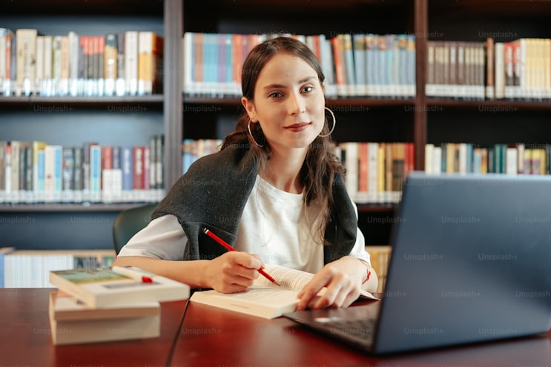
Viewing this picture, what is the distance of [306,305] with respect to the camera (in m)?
1.08

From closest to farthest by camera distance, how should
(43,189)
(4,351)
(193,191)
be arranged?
(4,351) < (193,191) < (43,189)

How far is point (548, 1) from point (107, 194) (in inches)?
81.5

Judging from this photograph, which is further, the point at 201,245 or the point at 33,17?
the point at 33,17

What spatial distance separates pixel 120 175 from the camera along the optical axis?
2.58 m

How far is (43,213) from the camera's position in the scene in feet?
9.39

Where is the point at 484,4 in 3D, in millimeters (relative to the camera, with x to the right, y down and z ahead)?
(928, -797, 2688)

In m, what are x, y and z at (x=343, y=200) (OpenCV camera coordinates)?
(0.18, 0.04, 1.62)

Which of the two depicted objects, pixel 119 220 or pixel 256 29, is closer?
pixel 119 220

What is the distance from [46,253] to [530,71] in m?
2.22

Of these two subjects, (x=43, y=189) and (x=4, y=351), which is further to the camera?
(x=43, y=189)

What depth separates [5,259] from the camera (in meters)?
2.58

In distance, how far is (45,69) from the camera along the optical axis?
2534 mm

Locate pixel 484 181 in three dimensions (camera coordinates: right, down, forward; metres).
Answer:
(0.26, 0.00, 0.76)

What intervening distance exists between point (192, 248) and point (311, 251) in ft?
1.14

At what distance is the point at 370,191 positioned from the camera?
262cm

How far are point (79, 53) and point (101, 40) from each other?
0.11 meters

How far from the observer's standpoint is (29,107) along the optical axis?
9.21 ft

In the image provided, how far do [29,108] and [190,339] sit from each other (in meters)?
2.24

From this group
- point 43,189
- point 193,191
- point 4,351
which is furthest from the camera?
point 43,189

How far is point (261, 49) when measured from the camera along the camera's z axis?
1663 millimetres

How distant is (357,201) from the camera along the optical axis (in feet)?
8.63

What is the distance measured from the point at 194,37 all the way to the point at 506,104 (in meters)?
1.35
